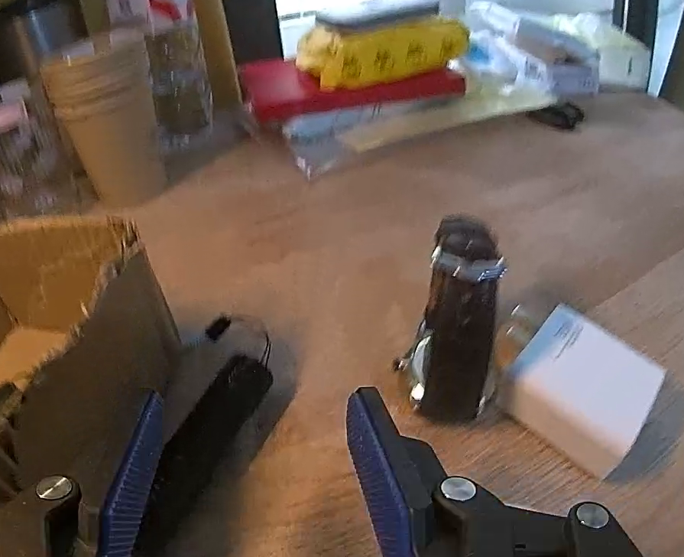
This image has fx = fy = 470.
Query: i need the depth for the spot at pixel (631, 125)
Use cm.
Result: That's 36.4 cm.
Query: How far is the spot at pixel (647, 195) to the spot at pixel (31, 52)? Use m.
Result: Somewhere around 0.467 m.
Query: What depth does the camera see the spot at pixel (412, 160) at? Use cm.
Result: Depth: 32.5 cm.
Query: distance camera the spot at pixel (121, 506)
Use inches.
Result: I'd estimate 2.8 in.
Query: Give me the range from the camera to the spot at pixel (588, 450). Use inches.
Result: The camera is 5.7 in from the spot at pixel (588, 450).
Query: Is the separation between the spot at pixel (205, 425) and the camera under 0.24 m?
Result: yes
